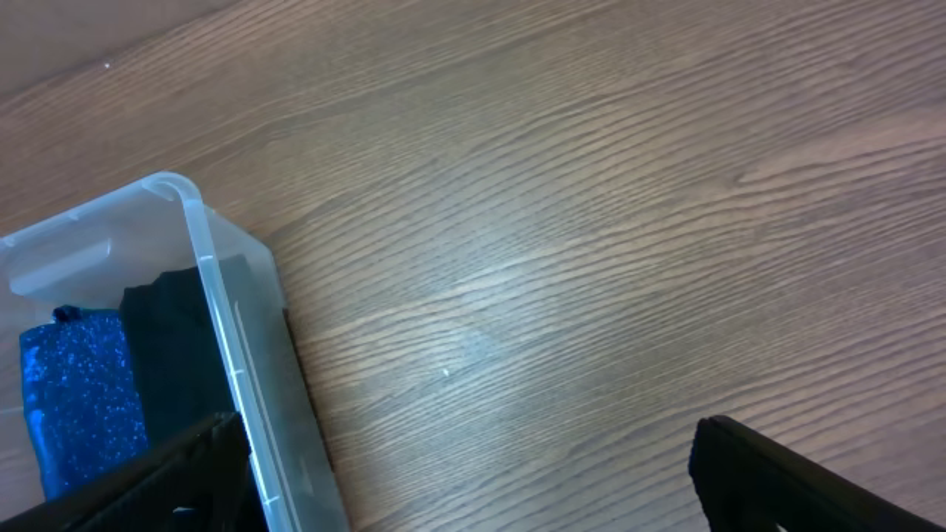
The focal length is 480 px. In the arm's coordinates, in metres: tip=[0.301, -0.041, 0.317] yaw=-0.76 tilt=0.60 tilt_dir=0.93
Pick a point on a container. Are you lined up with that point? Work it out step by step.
Container: at (145, 231)
Going straight down, the gripper lands at: (502, 367)
Gap right in the image ≈ -0.271 m
Gap up in the image ≈ 0.104 m
Image right, in the arm's axes = (cos(yaw), sin(yaw)) = (cos(-0.76), sin(-0.76)) = (0.725, -0.689)
Image up, in the arm's axes = (-sin(yaw), cos(yaw)) = (0.689, 0.725)
Move = gap right × image right + gap up × image up = -0.271 × (0.725, -0.689) + 0.104 × (0.689, 0.725) = (-0.125, 0.262) m
Target = tip + move = (0.301, -0.041) + (-0.125, 0.262) = (0.176, 0.221) m
Distance to move = √((-0.125)² + 0.262²) = 0.290 m
Lined up (within 0.02 m)? 0.290 ≥ 0.02, so no
